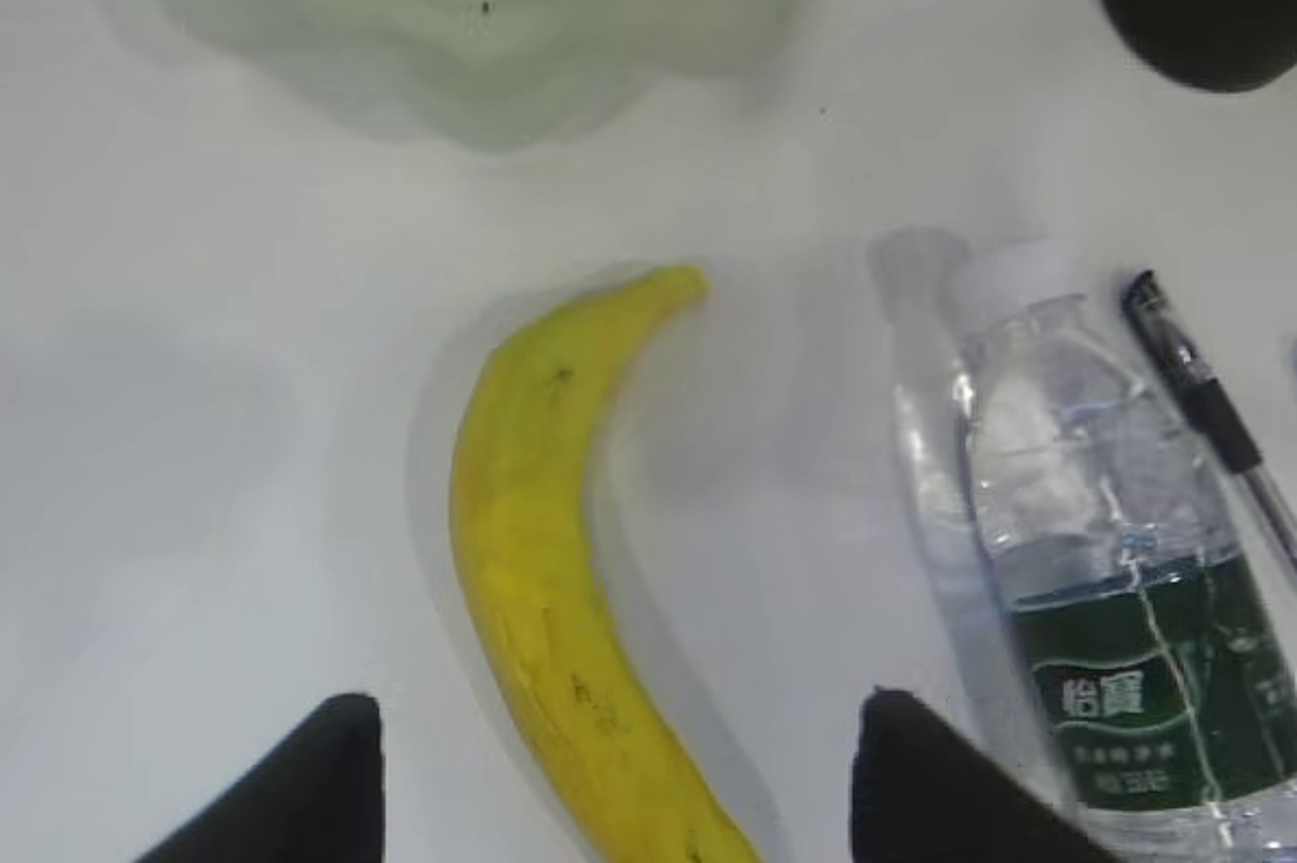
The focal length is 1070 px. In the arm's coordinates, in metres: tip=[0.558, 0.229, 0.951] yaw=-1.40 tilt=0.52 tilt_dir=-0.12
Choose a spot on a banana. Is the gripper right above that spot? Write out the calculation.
Banana: pixel (580, 657)
Spot straight below the gripper: (515, 690)
Offset right in the image ≈ 0.015 m
Offset up in the image ≈ 0.009 m
Image right, in the arm's axes = (cos(yaw), sin(yaw)) = (cos(-1.40), sin(-1.40)) = (0.170, -0.985)
Image up, in the arm's axes = (-sin(yaw), cos(yaw)) = (0.985, 0.170)
Move = offset right * image right + offset up * image up = 0.015 * (0.170, -0.985) + 0.009 * (0.985, 0.170) = (0.011, -0.013) m
Goal = tip + move = (0.558, 0.229) + (0.011, -0.013) = (0.569, 0.216) m
Distance to move = sqrt(0.011^2 + (-0.013)^2) = 0.017 m
Lined up (within 0.02 m)? 0.017 < 0.02, so yes
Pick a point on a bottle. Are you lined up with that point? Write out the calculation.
Bottle: pixel (1123, 633)
Spot straight below the gripper: (515, 690)
Offset right in the image ≈ 0.148 m
Offset up in the image ≈ 0.016 m
Image right, in the arm's axes = (cos(yaw), sin(yaw)) = (cos(-1.40), sin(-1.40)) = (0.170, -0.985)
Image up, in the arm's axes = (-sin(yaw), cos(yaw)) = (0.985, 0.170)
Move = offset right * image right + offset up * image up = 0.148 * (0.170, -0.985) + 0.016 * (0.985, 0.170) = (0.041, -0.143) m
Goal = tip + move = (0.558, 0.229) + (0.041, -0.143) = (0.599, 0.086) m
Distance to move = sqrt(0.041^2 + (-0.143)^2) = 0.149 m
Lined up (within 0.02 m)? 0.149 >= 0.02, so no
